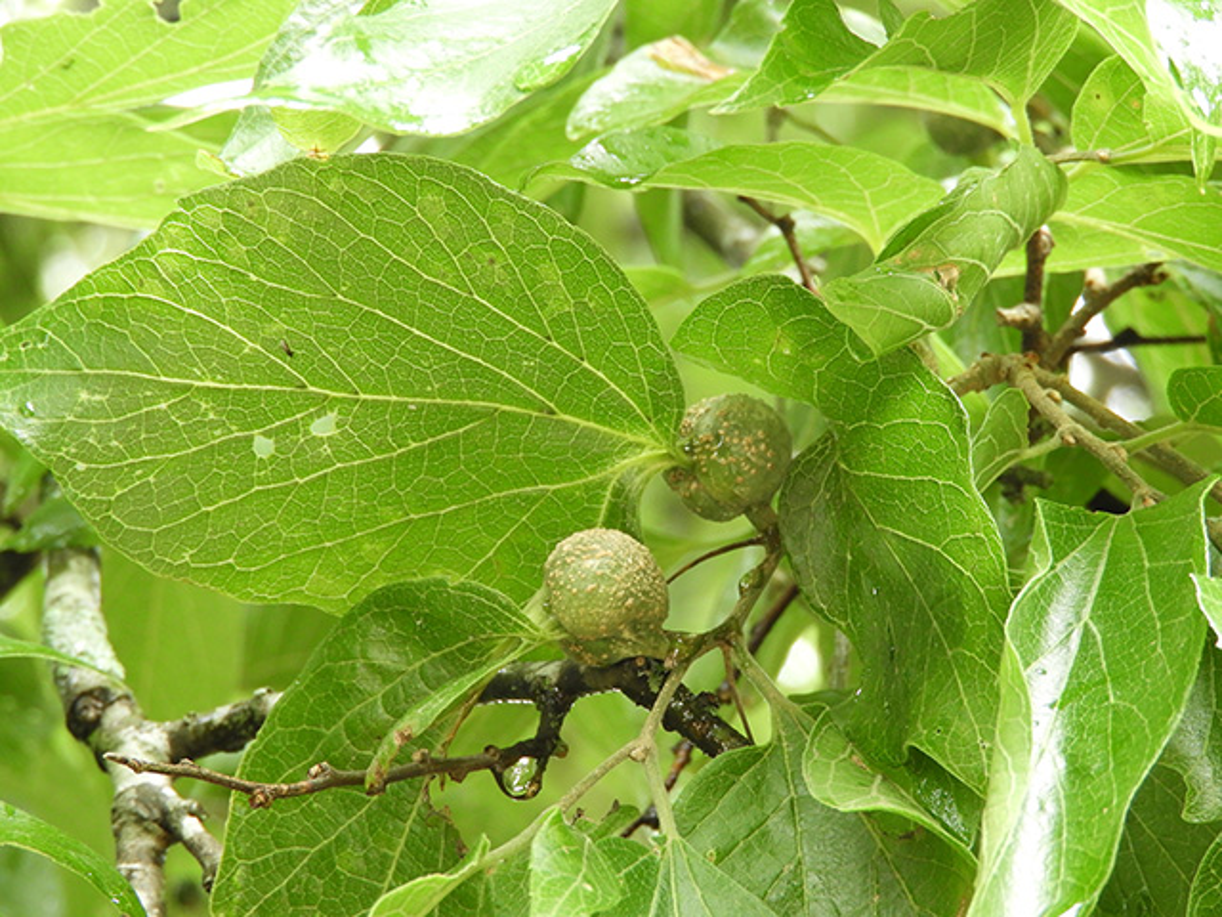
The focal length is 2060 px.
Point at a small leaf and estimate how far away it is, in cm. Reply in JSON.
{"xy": [764, 176], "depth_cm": 31.8}
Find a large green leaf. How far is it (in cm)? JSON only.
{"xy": [877, 518], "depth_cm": 27.6}
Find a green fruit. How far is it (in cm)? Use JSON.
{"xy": [606, 597], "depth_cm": 28.4}
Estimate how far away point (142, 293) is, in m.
0.279
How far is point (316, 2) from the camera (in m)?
0.273
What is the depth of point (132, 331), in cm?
28.1
